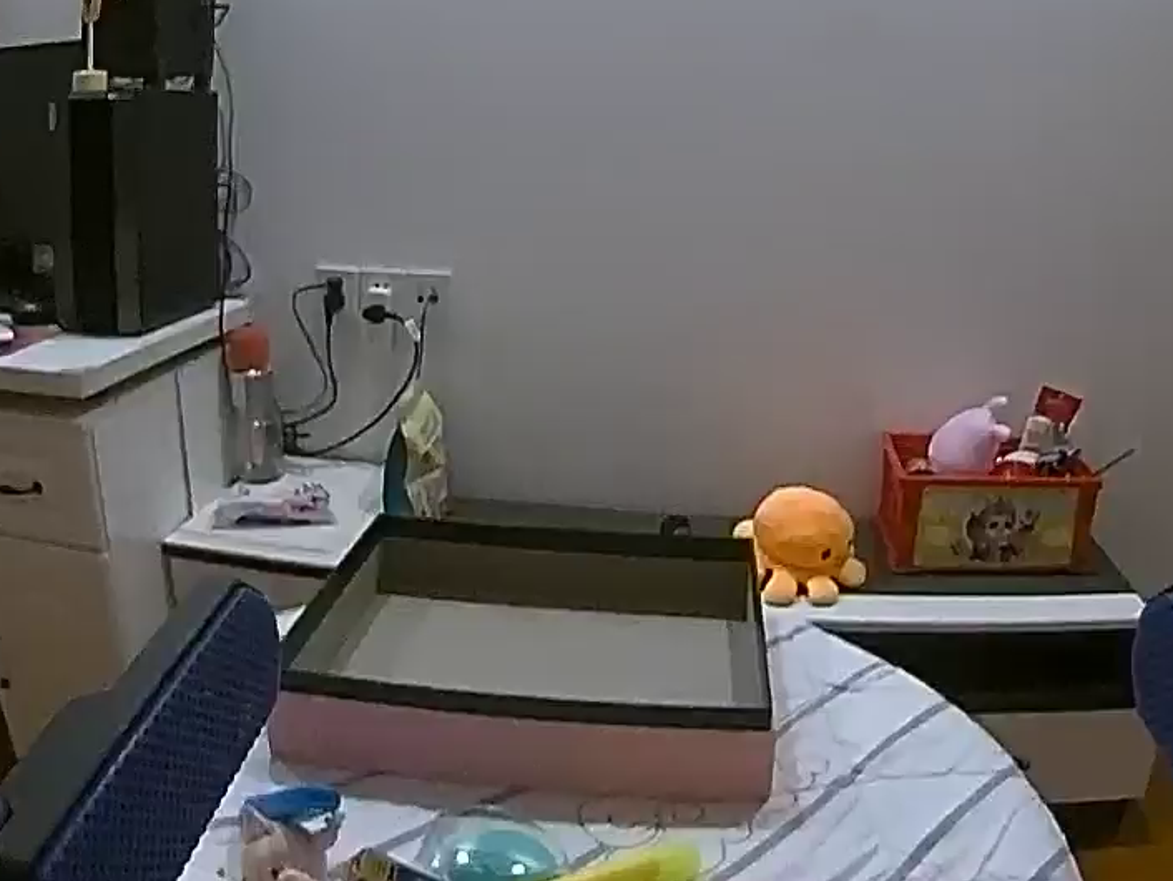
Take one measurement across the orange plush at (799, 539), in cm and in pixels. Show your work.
True size ~ 17.5 cm
Edge pixels: (779, 490), (825, 602)
Size in pixels = sqrt((825 - 779)**2 + (602 - 490)**2) = 121 px
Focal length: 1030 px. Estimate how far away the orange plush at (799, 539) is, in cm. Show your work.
Depth = focal length * true size / size in pixels = 1030 * 17.5 / 121 = 149.0 cm
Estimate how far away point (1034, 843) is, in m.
0.454
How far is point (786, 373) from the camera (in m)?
1.683
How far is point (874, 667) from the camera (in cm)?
64.3
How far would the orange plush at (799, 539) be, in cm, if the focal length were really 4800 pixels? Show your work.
Depth = focal length * true size / size in pixels = 4800 * 17.5 / 121 = 694.2 cm
